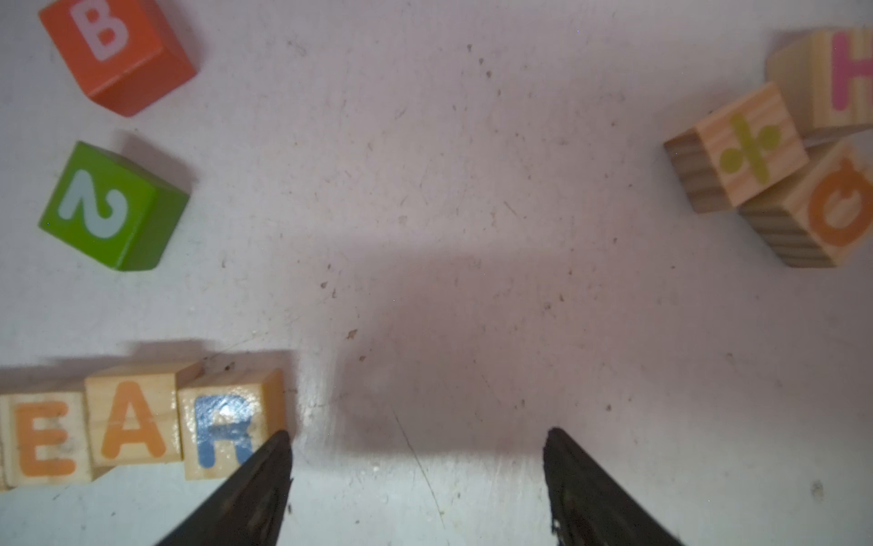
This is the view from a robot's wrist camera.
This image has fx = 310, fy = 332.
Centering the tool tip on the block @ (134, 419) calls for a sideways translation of 10.0 centimeters left.
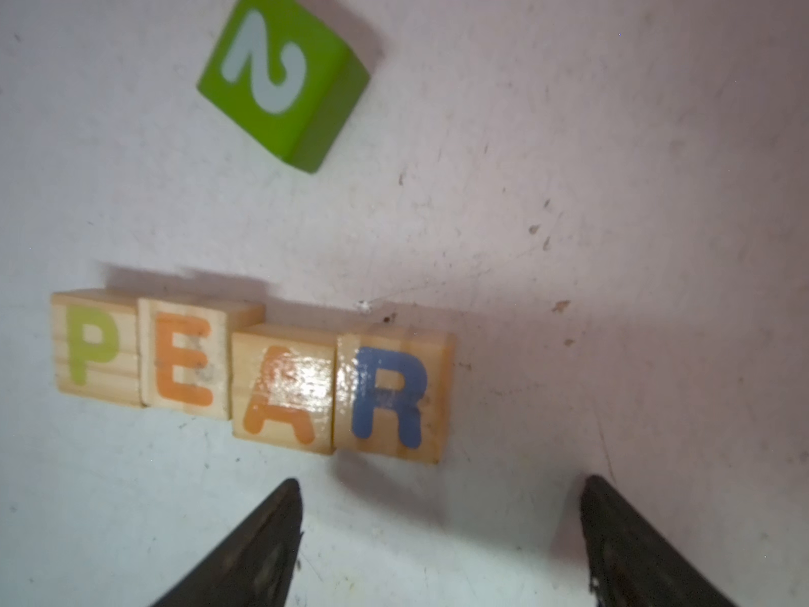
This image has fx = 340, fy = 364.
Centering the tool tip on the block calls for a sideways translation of 4.7 centimeters left.
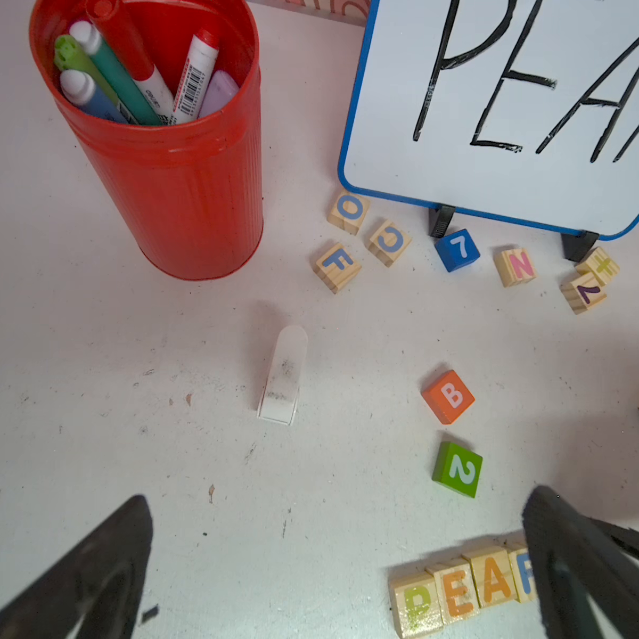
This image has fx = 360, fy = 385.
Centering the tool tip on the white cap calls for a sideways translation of 2.8 centimeters left.
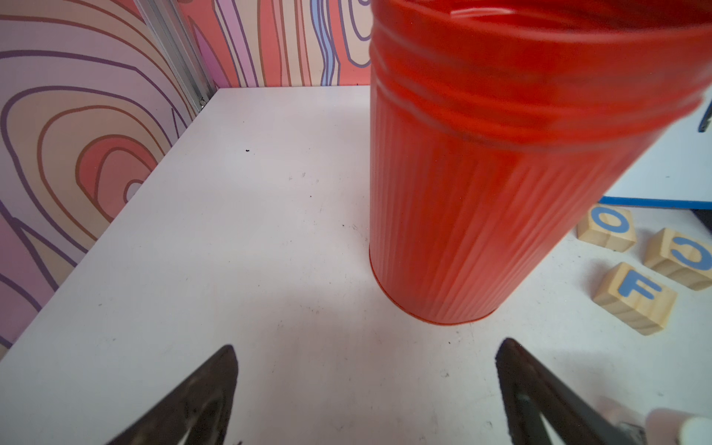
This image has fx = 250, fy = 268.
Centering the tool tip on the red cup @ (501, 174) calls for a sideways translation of 4.0 centimeters right.
